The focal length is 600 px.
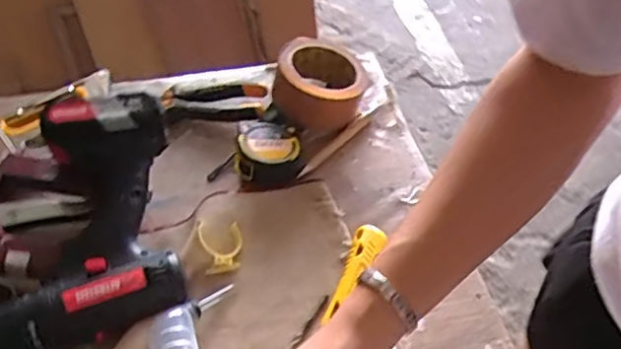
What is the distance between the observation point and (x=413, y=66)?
78.34 inches

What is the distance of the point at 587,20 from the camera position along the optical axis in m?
0.360

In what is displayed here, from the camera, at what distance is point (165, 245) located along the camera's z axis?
0.573m

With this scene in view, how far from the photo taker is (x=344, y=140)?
66.1 cm

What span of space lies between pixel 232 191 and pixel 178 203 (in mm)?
60

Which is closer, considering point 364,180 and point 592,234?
point 592,234

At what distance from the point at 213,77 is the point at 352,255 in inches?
12.27

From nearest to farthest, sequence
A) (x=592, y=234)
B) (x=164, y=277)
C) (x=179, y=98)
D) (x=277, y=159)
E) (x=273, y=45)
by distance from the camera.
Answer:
(x=164, y=277), (x=592, y=234), (x=277, y=159), (x=179, y=98), (x=273, y=45)

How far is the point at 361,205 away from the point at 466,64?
145.7cm

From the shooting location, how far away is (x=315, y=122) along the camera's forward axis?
0.668 m

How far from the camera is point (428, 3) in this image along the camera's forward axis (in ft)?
7.496

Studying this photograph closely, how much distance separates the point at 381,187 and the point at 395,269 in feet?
0.781

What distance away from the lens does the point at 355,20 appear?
207.5 centimetres

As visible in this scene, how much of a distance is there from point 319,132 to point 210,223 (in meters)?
0.175

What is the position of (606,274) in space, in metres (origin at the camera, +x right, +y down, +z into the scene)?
(0.245, 0.083, 0.495)

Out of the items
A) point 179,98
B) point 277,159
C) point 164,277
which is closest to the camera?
point 164,277

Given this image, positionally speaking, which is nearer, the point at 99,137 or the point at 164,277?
the point at 164,277

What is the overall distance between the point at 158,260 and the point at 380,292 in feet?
0.665

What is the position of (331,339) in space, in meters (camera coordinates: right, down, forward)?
(0.013, 0.102, 0.371)

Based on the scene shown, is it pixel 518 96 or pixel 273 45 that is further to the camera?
pixel 273 45

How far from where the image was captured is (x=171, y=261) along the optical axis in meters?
0.497

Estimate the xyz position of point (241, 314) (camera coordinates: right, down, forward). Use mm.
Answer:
(-59, 121, 518)

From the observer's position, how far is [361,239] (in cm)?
56.0
